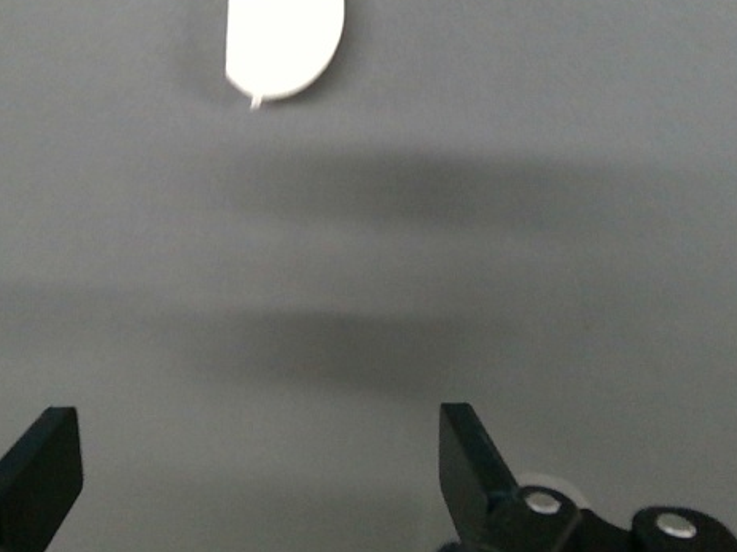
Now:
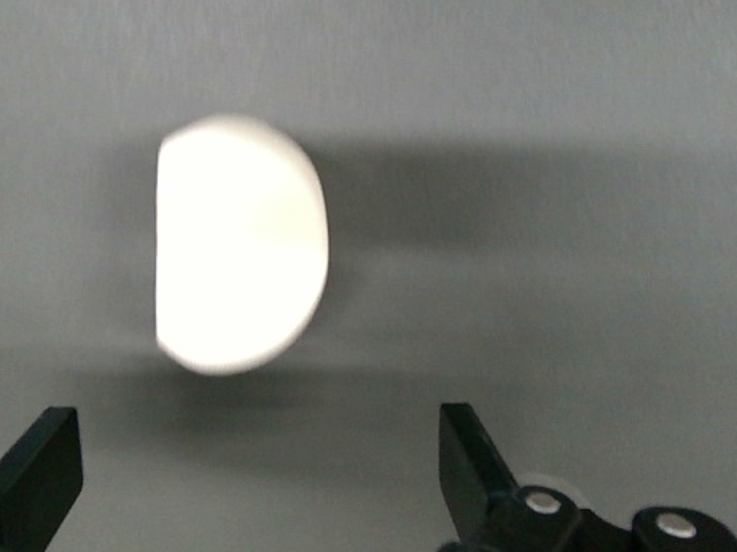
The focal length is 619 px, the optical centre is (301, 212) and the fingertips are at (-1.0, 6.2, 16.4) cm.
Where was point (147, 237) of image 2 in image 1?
[218, 20]
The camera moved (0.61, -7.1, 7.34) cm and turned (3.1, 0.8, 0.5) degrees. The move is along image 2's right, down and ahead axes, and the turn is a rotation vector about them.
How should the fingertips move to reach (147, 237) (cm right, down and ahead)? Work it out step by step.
Same point in image 1: (218, 20)
Lens distortion: small
Without the rotation = (218, 20) rotated by (-3.1, -0.8, -0.5) degrees = (209, 57)
Parallax in y = 57 - 237 = -180 px
Pixels from centre = 57 - 212 = -155 px
Depth = (focal length × move down - pixels from centre × move ahead) / parallax = (619 × (-7.1) - (-155) × 7.34) / (-180) = (-4394.9 - (-1137.7)) / (-180) = -3257.2 / (-180) = 18.1 cm
Right of the camera = (x - centre x) × depth / focal length = (147 - 301) × 18.1 / 619 = -4.5 cm
Down from the camera = (y - centre y) × depth / focal length = (237 - 212) × 18.1 / 619 = 0.7 cm
From the fingertips = (right, down, depth) - fingertips = (-4.5, 0.7, 18.1) - (-1.0, 6.2, 16.4) = (-3.5, -5.5, 1.7) cm
Between the fingers? no
